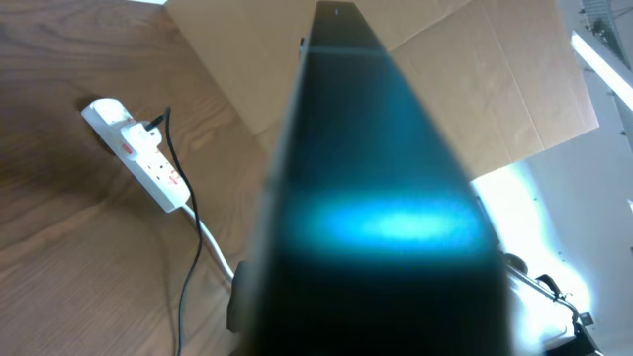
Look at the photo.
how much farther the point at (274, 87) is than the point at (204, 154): 7 inches
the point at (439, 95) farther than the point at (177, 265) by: 11 inches
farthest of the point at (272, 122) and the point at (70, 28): the point at (272, 122)
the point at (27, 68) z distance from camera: 18 inches
